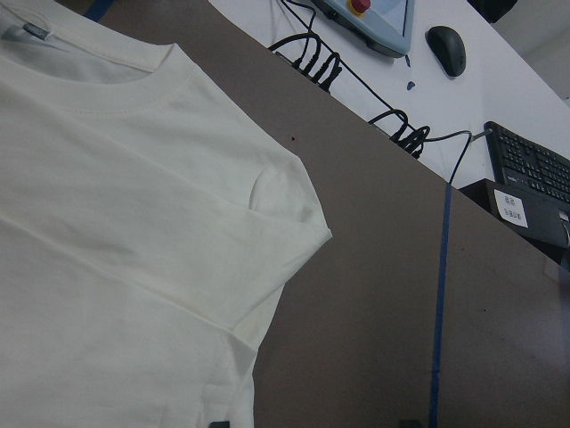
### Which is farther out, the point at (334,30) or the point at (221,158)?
The point at (334,30)

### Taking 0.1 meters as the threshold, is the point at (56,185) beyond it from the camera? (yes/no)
Yes

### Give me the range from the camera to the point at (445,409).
0.381 meters

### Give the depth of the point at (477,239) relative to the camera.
0.502 meters

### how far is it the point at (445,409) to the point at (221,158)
0.304 meters

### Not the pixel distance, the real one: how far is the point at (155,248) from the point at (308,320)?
0.132 meters

